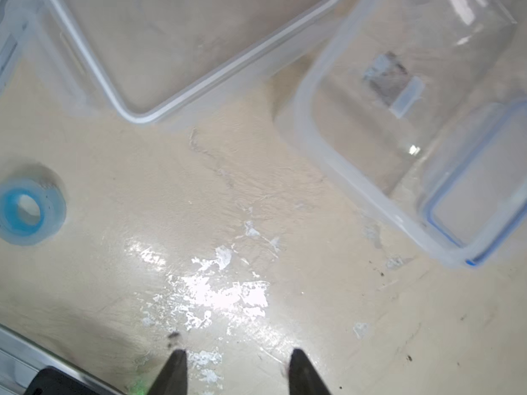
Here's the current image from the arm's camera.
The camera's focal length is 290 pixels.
how far up or down should you move the gripper, in its own frame, to line up on the lid @ (166, 21)?

Up by 10.5cm.

fingertips to the lid @ (166, 21), forward component along the gripper's pointing direction only?

20.1cm.

Relative to my fingertips, how far to the side is the lid @ (166, 21)?

Left by 5.8cm.

